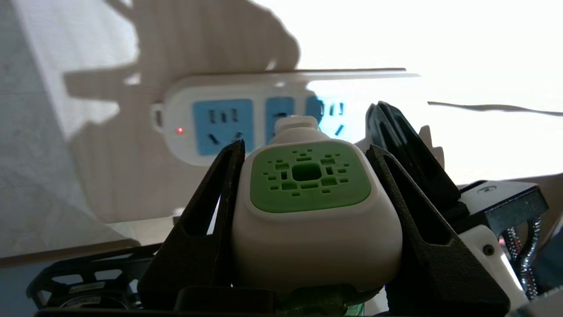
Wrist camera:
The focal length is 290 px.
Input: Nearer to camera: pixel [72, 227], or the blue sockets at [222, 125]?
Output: blue sockets at [222, 125]
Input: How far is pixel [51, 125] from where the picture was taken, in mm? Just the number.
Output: 937
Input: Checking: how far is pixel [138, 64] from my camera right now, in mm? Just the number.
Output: 175
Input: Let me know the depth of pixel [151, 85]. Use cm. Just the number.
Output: 18.2
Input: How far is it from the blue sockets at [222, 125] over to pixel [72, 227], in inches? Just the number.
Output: 49.9
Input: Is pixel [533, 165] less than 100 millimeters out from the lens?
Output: No
